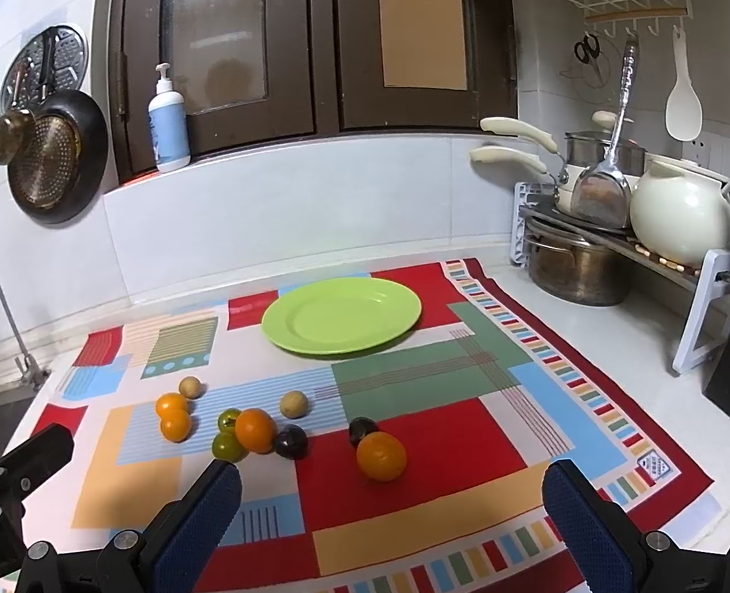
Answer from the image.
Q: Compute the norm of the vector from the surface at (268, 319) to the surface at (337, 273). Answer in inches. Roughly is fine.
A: Roughly 6 inches
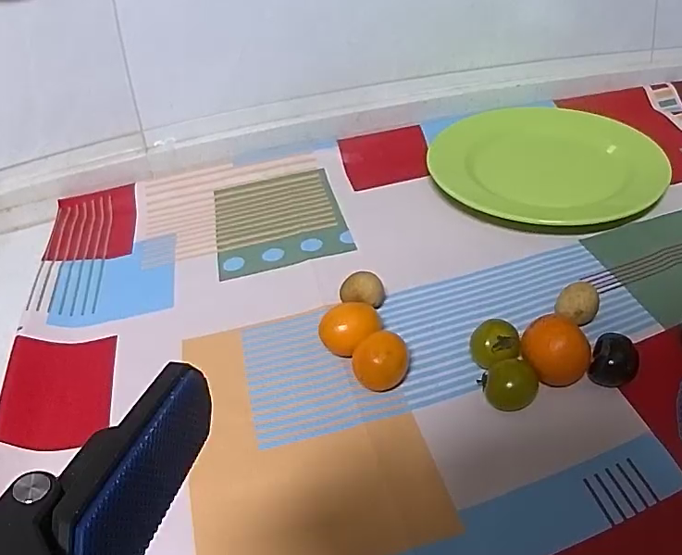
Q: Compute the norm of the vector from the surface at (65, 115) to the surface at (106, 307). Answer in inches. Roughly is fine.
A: Roughly 8 inches
